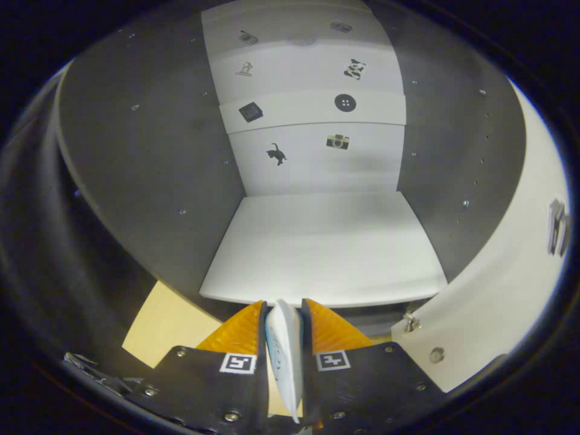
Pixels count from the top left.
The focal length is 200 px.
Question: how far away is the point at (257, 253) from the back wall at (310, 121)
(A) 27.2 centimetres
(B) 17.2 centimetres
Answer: (A) 27.2 centimetres

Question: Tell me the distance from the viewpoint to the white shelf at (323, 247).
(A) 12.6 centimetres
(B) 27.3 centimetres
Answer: (B) 27.3 centimetres

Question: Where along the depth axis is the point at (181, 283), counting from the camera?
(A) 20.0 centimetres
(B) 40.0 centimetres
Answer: (A) 20.0 centimetres

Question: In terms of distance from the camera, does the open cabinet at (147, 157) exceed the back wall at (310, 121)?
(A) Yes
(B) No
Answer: (B) No

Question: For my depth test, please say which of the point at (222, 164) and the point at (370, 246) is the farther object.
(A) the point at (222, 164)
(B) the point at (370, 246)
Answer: (A) the point at (222, 164)

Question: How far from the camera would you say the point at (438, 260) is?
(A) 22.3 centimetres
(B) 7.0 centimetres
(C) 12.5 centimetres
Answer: (A) 22.3 centimetres

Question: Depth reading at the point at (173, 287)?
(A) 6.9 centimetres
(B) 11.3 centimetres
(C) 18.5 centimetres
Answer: (C) 18.5 centimetres

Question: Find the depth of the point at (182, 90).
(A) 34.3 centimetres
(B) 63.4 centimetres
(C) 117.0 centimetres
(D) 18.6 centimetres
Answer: (D) 18.6 centimetres

